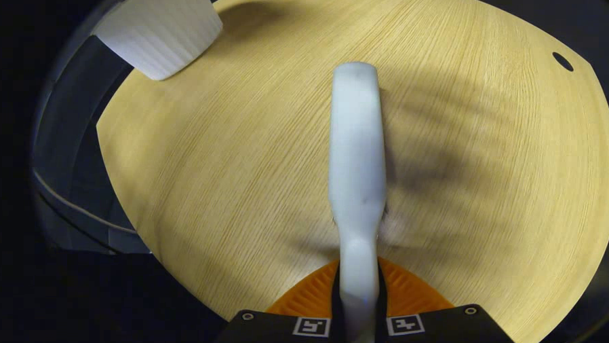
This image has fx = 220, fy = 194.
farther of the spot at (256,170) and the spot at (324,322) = spot at (256,170)
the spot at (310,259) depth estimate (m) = 0.163
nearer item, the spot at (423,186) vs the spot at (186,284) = spot at (423,186)
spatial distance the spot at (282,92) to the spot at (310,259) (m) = 0.176
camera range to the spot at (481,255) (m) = 0.121
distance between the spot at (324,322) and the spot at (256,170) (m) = 0.152
